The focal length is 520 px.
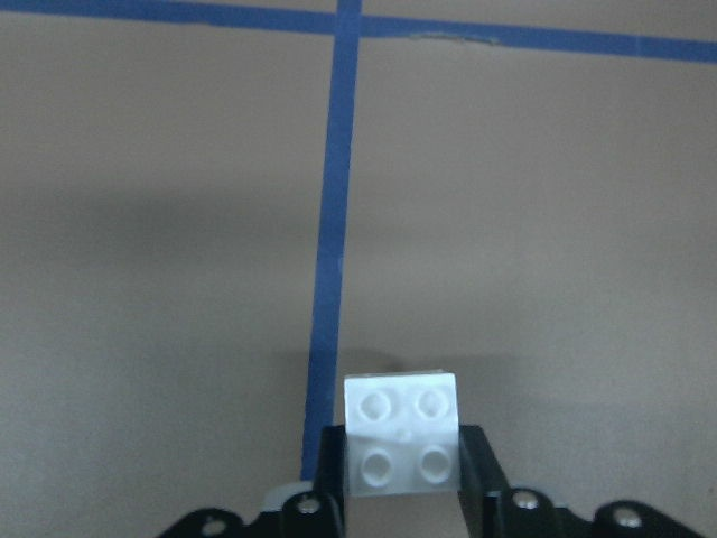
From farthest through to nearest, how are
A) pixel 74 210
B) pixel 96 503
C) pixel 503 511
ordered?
pixel 74 210 → pixel 96 503 → pixel 503 511

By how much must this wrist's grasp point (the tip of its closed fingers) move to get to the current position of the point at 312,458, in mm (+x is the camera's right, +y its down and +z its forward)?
(-32, 17, 43)

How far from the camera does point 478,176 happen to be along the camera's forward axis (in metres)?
0.224

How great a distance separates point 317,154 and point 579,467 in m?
0.167

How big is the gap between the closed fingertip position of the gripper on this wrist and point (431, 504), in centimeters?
5.4

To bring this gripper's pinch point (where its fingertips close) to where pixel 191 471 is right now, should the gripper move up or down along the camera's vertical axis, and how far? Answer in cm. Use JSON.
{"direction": "down", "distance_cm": 2.1}

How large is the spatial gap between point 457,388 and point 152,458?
0.405ft

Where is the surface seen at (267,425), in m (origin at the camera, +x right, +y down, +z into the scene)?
(-0.038, 0.062, 0.205)

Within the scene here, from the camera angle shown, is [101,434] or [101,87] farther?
[101,87]

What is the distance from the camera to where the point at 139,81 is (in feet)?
0.756

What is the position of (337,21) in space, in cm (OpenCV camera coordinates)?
(-1.2, -11.3, 23.7)

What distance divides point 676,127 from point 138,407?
0.849 feet

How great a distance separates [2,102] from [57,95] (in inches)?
0.95

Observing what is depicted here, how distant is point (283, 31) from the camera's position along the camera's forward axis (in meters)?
0.235

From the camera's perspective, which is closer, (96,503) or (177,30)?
(96,503)

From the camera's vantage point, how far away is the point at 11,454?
203 mm

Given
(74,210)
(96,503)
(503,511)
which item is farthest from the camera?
(74,210)

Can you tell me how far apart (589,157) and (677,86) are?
0.181ft

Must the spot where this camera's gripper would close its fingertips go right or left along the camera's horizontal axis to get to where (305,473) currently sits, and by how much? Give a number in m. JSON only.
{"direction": "left", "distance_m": 0.035}

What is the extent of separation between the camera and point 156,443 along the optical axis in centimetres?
20.4

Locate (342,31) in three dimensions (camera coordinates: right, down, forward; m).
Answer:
(-0.010, -0.108, 0.236)

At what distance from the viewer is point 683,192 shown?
0.225 metres

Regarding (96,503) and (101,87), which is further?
(101,87)

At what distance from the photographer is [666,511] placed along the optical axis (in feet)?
0.658

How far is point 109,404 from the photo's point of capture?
0.207 m

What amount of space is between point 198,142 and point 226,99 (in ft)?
0.077

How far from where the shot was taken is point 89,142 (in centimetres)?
22.6
